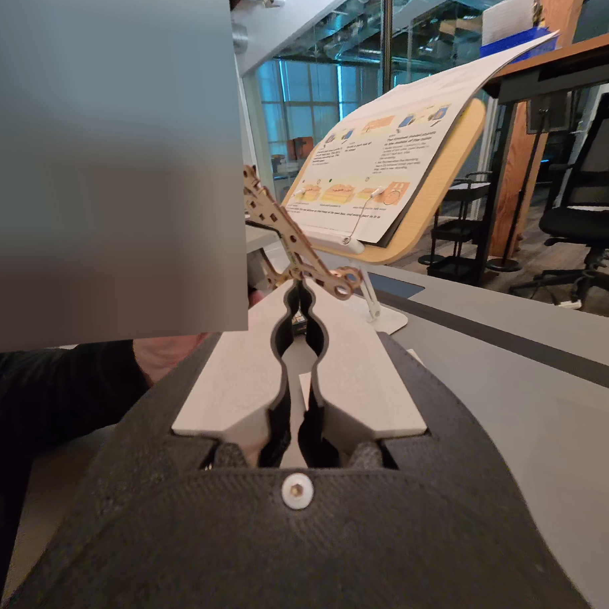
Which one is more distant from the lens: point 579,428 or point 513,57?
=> point 513,57
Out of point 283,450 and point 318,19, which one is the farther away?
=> point 318,19
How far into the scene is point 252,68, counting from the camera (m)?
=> about 4.28 m
